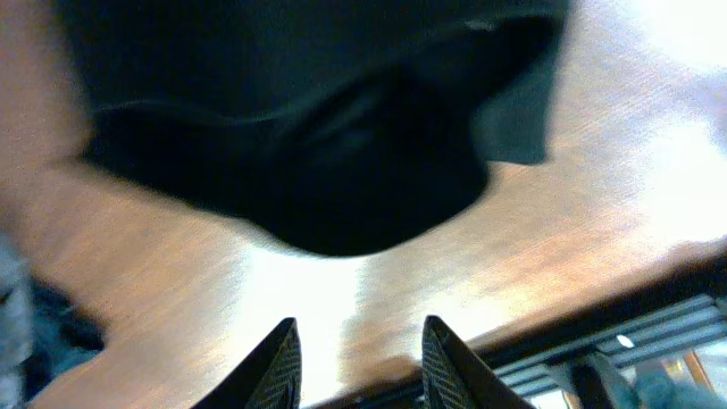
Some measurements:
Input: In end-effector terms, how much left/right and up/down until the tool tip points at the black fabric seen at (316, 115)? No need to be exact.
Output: That's 3 cm to the left and 3 cm up.
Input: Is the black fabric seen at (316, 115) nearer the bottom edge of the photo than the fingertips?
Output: No.
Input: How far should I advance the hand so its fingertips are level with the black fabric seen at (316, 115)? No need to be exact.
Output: Looks like 13 cm.
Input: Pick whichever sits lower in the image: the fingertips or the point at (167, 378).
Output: In the image, the point at (167, 378) appears lower than the fingertips.
